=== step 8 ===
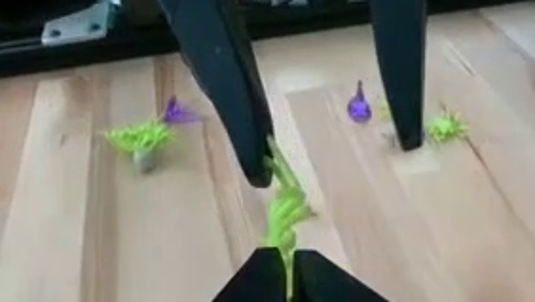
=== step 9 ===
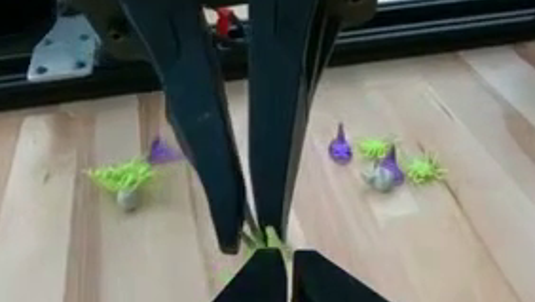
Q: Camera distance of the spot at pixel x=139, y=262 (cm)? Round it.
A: 33 cm
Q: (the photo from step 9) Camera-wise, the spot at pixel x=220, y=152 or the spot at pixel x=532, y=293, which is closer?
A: the spot at pixel x=220, y=152
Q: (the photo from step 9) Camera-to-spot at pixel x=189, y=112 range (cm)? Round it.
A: 13 cm
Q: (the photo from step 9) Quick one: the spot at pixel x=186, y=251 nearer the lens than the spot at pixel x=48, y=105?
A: yes
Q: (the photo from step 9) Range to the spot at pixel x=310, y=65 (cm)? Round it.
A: 14 cm
